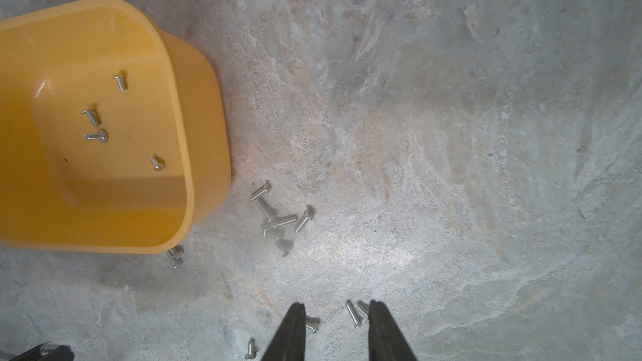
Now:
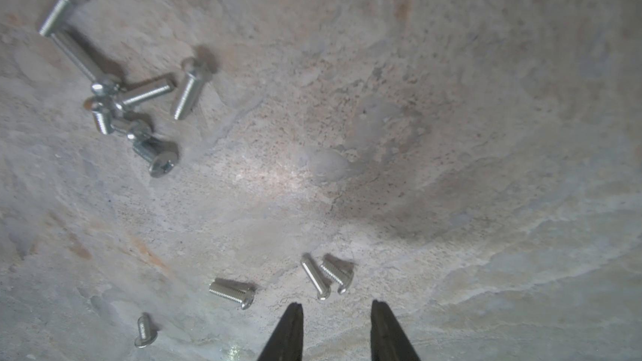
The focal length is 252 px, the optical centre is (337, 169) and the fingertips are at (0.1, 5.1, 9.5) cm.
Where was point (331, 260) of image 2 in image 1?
[362, 304]
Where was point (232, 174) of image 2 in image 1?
[315, 256]
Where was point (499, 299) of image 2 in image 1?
[457, 333]
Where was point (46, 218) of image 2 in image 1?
[218, 276]
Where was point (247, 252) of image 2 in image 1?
[317, 298]
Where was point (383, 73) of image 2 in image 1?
[381, 217]
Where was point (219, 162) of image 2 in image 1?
[310, 250]
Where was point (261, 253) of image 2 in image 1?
[325, 299]
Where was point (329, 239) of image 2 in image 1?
[360, 292]
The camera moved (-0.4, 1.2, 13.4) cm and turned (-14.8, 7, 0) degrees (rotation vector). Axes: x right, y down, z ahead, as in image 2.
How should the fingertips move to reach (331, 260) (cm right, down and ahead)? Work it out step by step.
Match in image 1: (362, 304)
Lens distortion: small, but non-square pixels can throw off triangulation
Estimated depth ~ 12.5 cm
Right of the camera ~ -0.3 cm
Down from the camera ~ 4.2 cm
Offset = (right, down, depth) - fingertips = (-0.3, 4.2, 12.5) - (0.1, 5.1, 9.5) = (-0.4, -0.9, 3.0) cm
If I closed now, would that point be between the fingertips? no
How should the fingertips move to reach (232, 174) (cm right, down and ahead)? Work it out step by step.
Match in image 1: (315, 256)
Lens distortion: small
Corrected for the turn = (315, 256) rotated by (14.8, -7, 0) degrees = (285, 189)
Disparity in x = 285 - 232 = 53 px
Pixels from centre = 285 - 337 = -52 px
Depth = (focal length * move right - pixels from centre * move ahead) / disparity = (252 * (-0.4) - (-52) * 13.4) / 53 = (-100.8 - (-696.8)) / 53 = 596 / 53 = 11.2 cm
Right of the camera = (x - centre x) * depth / focal length = (232 - 337) * 11.2 / 252 = -4.7 cm
Down from the camera = (y - centre y) * depth / focal length = (174 - 169) * 11.2 / 252 = 0.2 cm
Offset = (right, down, depth) - fingertips = (-4.7, 0.2, 11.2) - (0.1, 5.1, 9.5) = (-4.8, -4.9, 1.7) cm
If I closed now, would that point be between the fingertips? no
